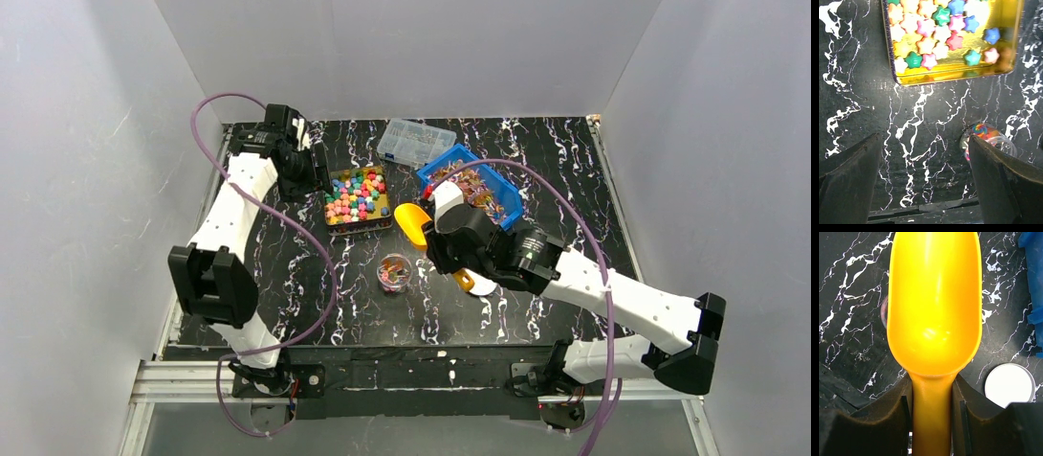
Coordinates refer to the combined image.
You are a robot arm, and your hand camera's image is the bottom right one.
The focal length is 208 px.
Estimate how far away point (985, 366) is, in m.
0.363
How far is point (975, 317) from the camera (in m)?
0.130
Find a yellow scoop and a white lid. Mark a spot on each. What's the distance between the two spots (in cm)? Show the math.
Yellow scoop: at (933, 313), depth: about 14.6 cm
White lid: at (1009, 384), depth: about 35.7 cm
Offset in the image plane: about 15.6 cm
Depth offset = 35.7 - 14.6 = 21.1 cm
Straight-line distance = sqrt(offset in the image plane^2 + depth offset^2) = sqrt(15.6^2 + 21.1^2) = 26.2 cm
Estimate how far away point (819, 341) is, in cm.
37.6
